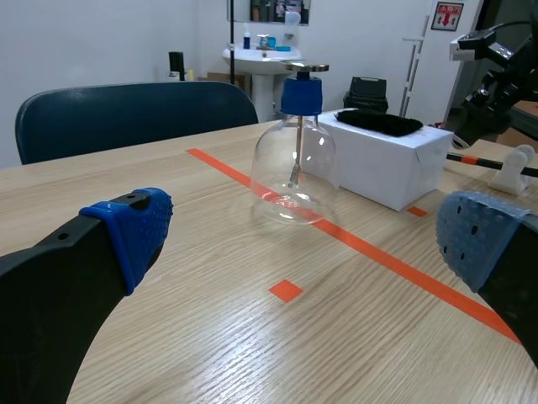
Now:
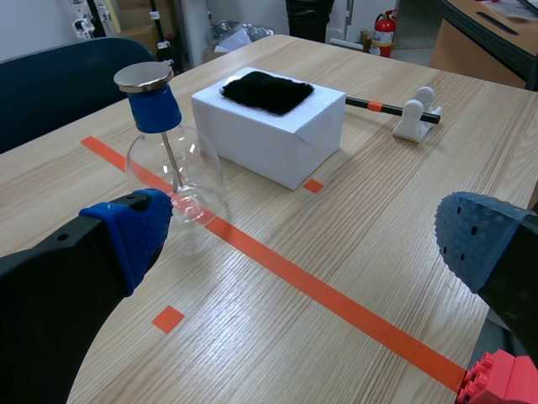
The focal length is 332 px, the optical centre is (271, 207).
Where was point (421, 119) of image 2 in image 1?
[522, 171]
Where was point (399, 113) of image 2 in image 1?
[497, 166]
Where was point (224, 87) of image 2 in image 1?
[338, 114]
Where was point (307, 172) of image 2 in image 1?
[411, 198]
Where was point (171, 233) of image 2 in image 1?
[279, 224]
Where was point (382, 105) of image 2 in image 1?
[477, 159]
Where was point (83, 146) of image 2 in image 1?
[188, 154]
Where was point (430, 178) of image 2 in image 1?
out of view
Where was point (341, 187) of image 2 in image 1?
hidden
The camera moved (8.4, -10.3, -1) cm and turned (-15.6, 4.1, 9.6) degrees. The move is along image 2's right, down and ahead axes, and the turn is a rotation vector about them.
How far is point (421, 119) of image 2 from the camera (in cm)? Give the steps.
Match in image 1: (522, 171)
Lens distortion: small
Without the rotation = (522, 171) rotated by (15.6, -4.1, -9.6) degrees = (489, 37)
Disparity in y = 37 - 119 = -82 px
Pixels from centre = 37 - 207 = -170 px
Depth = (focal length × move down - pixels from centre × move ahead) / disparity = (332 × (-10.3) - (-170) × (-1)) / (-82) = (-3419.6 - 170) / (-82) = -3589.6 / (-82) = 43.8 cm
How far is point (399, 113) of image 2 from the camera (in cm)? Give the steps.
Match in image 1: (497, 166)
Lens distortion: small
Without the rotation = (497, 166) rotated by (15.6, -4.1, -9.6) degrees = (464, 35)
Disparity in y = 35 - 113 = -78 px
Pixels from centre = 35 - 207 = -172 px
Depth = (focal length × move down - pixels from centre × move ahead) / disparity = (332 × (-10.3) - (-172) × (-1)) / (-78) = (-3419.6 - 172) / (-78) = -3591.6 / (-78) = 46.0 cm
